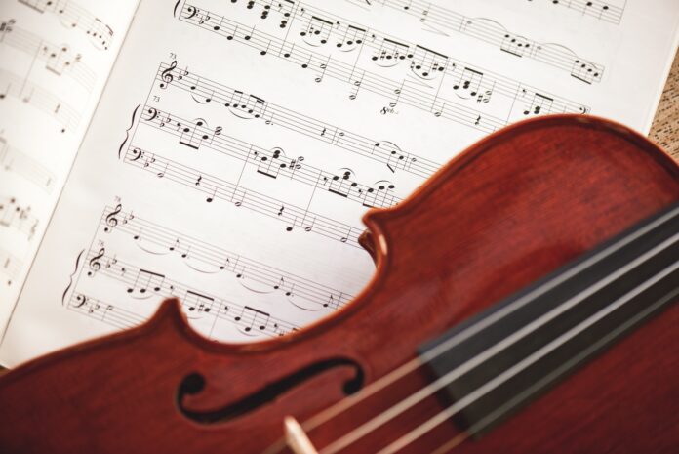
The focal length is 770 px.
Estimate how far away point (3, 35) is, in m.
0.340
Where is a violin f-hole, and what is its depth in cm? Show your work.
Location: (262, 392)
Opposite edges: (179, 408), (362, 369)
Span in the image = √((362 − 179)² + (408 − 369)²) = 187 px
Physical span ≈ 6.8 cm
Distance from the camera = focal length × physical span / span in the image = 770 × 6.8 / 187 = 28.0 cm
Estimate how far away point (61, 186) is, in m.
0.356
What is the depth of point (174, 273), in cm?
35.5
